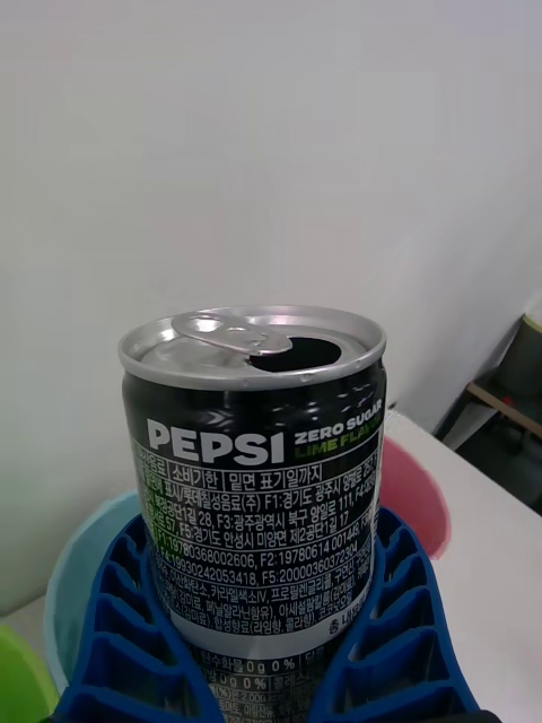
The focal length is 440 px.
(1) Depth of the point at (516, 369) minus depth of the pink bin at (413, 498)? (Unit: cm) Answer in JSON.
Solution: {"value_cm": 108}
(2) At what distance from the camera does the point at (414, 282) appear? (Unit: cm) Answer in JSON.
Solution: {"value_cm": 67}
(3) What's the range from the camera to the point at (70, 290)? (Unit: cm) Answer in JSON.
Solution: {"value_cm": 29}
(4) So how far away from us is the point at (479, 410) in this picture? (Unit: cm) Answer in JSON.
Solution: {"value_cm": 182}
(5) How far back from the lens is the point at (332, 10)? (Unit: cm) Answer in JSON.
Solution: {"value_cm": 31}
